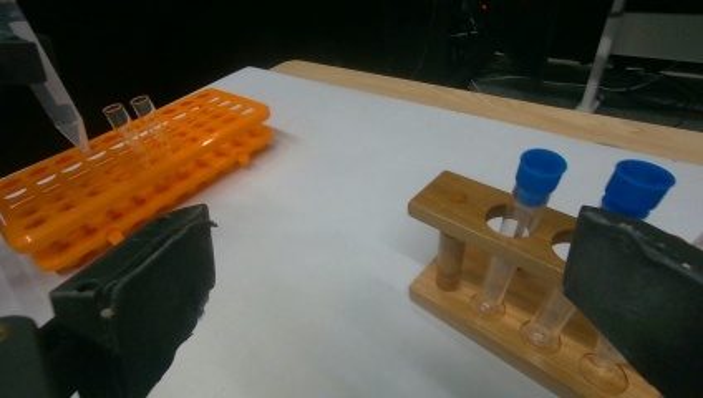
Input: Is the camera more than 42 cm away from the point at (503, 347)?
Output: No
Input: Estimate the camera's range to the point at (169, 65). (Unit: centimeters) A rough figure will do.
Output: 109 cm
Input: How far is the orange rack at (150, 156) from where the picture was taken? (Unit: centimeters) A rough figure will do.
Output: 33 cm
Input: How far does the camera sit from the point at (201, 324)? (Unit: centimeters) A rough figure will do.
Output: 24 cm
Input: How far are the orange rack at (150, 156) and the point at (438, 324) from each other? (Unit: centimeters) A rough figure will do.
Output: 29 cm
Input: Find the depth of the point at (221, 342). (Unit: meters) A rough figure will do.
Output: 0.23 m
